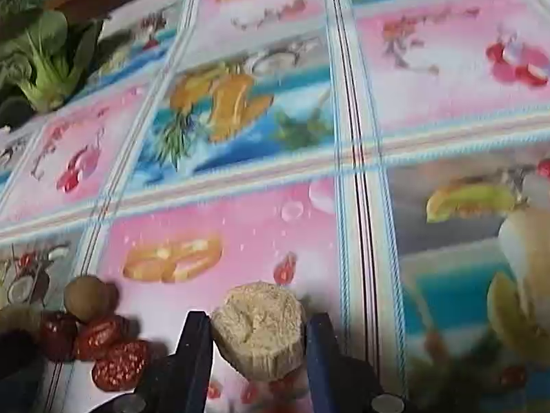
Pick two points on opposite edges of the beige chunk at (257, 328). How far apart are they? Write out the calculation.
True size ≈ 2.9 cm
Edges: (257, 282), (257, 380)
Size in pixels = 380 - 282 = 98 px
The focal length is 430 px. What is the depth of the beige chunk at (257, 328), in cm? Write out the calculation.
Distance = focal length · true size / size in pixels = 430 · 2.9 / 98 = 12.7 cm
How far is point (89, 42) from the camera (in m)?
0.37
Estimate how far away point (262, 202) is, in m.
0.19
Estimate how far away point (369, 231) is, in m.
0.16
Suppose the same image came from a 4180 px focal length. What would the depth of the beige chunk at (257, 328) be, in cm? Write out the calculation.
Distance = focal length · true size / size in pixels = 4180 · 2.9 / 98 = 123.7 cm
